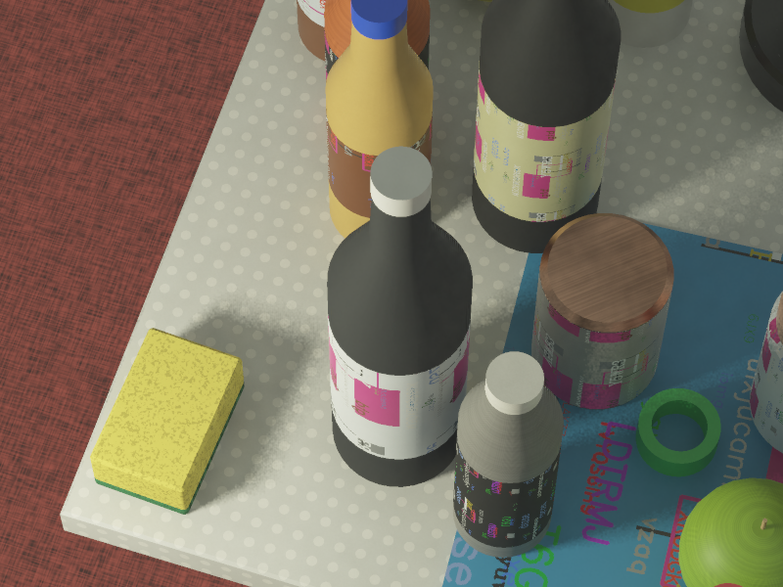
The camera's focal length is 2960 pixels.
camera-to-sponge at pixel (167,421) distance	1.67 metres.
line length the point at (70,44) to the sponge at pixel (167,421)	1.16 metres.
depth of the can at pixel (601,310)	1.62 metres.
nearer item, the point at (473,458) vs the point at (70,44)	The point at (473,458).
line length the can at pixel (601,310) to the point at (639,446)	0.11 metres.
sensor-to-bottle at pixel (398,331) distance	1.52 metres.
